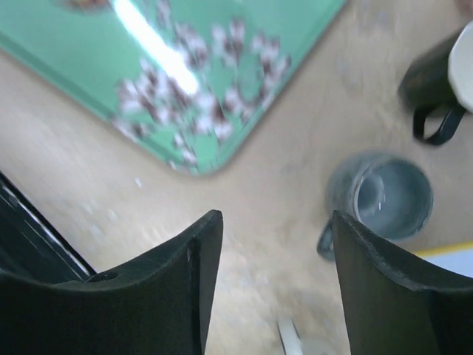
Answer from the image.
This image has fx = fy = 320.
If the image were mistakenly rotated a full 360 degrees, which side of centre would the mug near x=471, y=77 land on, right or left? right
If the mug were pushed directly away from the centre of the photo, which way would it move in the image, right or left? right
